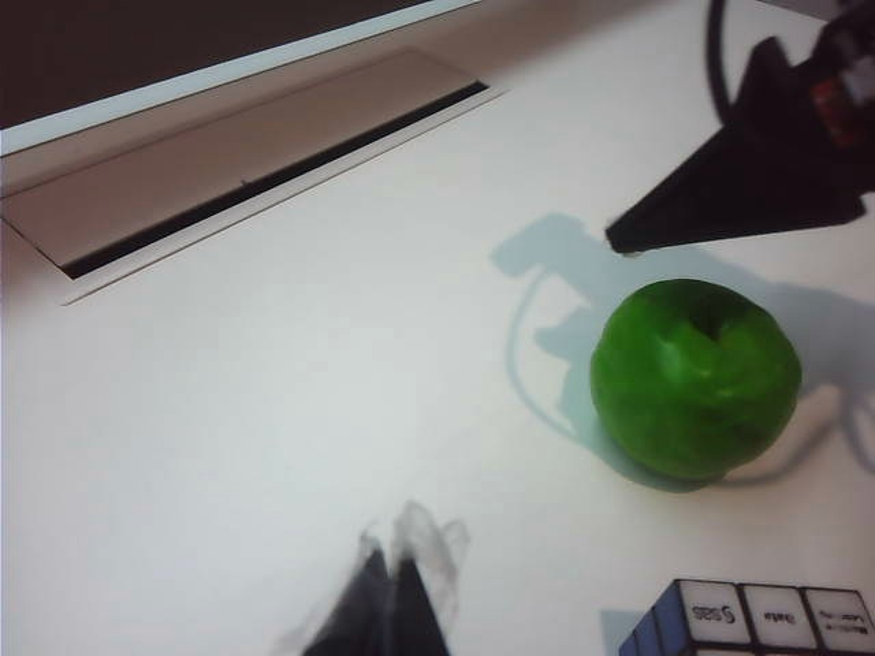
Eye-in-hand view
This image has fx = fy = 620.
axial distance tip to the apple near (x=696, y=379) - 12.5 centimetres
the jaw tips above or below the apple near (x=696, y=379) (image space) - below
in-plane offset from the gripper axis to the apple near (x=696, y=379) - right 9.8 centimetres, down 4.6 centimetres
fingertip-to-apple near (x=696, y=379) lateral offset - right 9.8 centimetres
